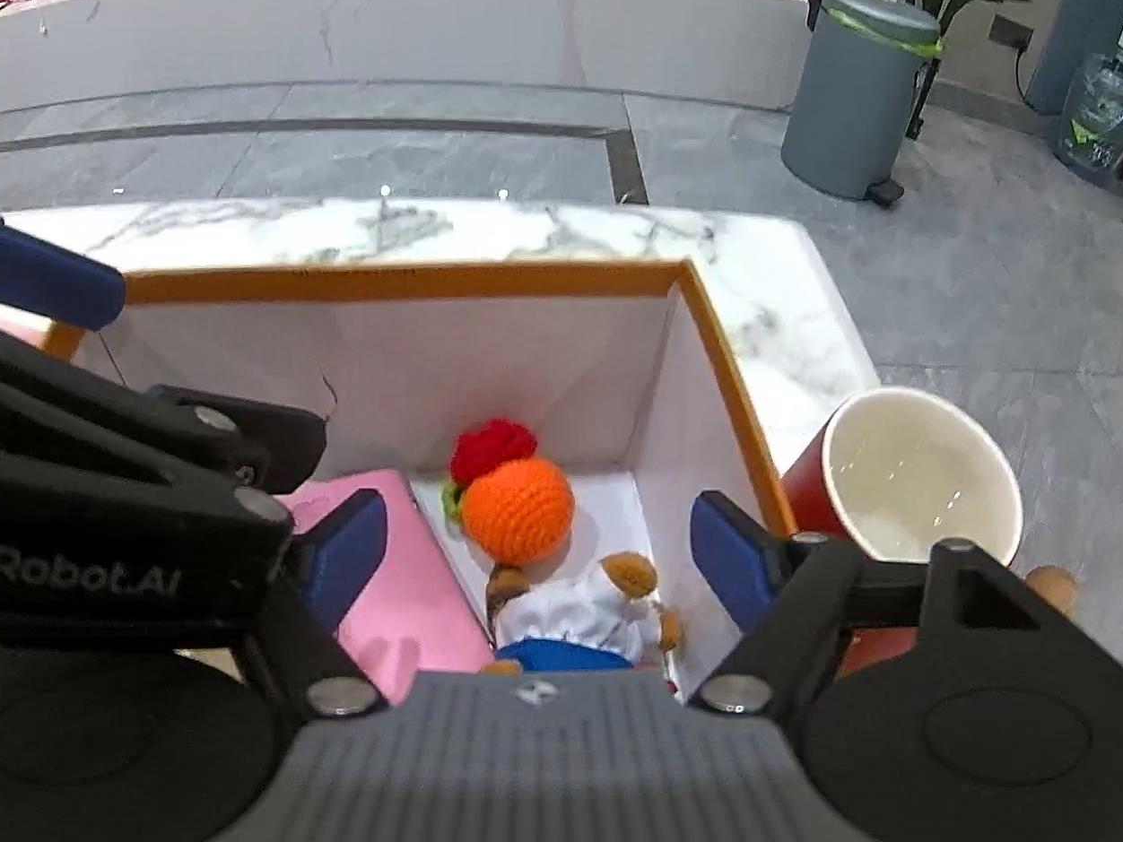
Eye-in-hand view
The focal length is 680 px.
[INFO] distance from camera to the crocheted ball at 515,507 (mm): 230
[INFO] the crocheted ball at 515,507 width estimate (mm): 40
